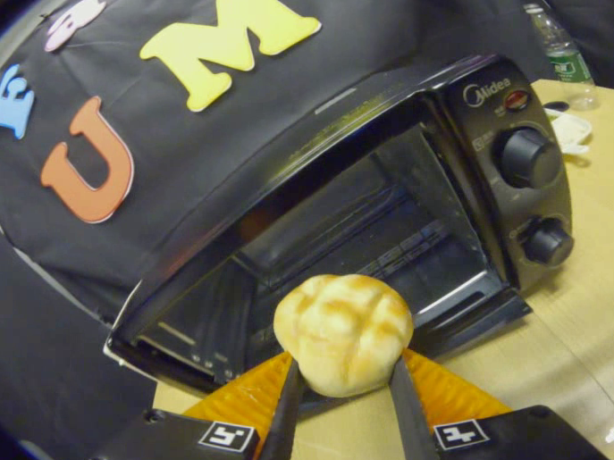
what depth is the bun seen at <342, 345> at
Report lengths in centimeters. 11.8 cm.
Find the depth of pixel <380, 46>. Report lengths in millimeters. 471 mm.
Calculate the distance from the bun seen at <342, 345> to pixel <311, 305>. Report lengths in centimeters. 2.8 cm.
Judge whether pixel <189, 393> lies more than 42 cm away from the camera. No.
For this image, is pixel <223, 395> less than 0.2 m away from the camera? Yes.
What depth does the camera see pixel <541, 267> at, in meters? 0.163 m.
